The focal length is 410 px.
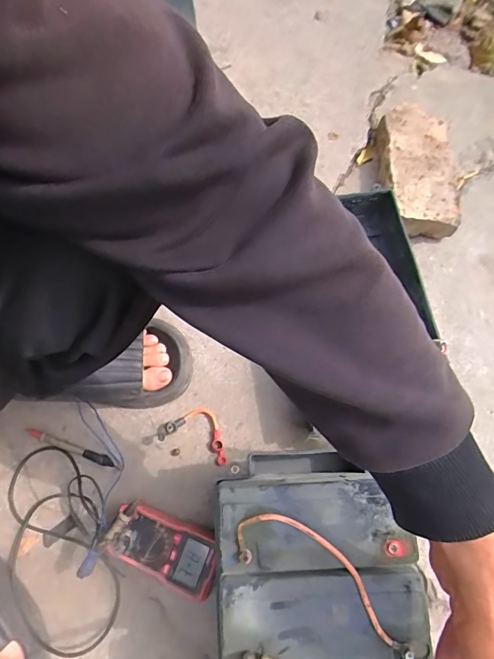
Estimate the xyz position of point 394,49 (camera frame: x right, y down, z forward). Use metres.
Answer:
(0.291, -0.553, 0.809)

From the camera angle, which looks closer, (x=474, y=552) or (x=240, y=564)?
(x=474, y=552)

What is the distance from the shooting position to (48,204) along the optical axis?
0.536 feet

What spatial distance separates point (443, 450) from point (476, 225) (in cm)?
58.1

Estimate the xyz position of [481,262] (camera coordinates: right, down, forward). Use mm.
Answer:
(363, -103, 633)

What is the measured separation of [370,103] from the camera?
71.7cm

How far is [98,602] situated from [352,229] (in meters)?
0.54

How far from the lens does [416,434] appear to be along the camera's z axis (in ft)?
0.66

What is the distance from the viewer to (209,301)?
18.9 cm

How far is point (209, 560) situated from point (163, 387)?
8.49 inches

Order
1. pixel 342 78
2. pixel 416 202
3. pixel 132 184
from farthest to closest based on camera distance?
pixel 342 78 > pixel 416 202 > pixel 132 184

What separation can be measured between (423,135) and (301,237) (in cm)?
61.7

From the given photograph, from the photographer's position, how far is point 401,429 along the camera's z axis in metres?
0.20

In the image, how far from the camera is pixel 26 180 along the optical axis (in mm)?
156

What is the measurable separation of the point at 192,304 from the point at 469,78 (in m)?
0.89

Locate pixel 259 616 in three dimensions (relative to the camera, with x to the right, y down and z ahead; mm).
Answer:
(10, 241, 344)

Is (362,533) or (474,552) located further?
(362,533)

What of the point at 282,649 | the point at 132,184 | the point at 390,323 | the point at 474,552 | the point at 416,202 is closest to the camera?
the point at 132,184

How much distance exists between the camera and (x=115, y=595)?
19.60 inches

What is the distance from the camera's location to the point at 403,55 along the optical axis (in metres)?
0.80

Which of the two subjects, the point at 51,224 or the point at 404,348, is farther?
the point at 404,348

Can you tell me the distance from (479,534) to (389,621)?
18.0 centimetres

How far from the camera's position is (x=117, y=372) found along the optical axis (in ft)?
1.71
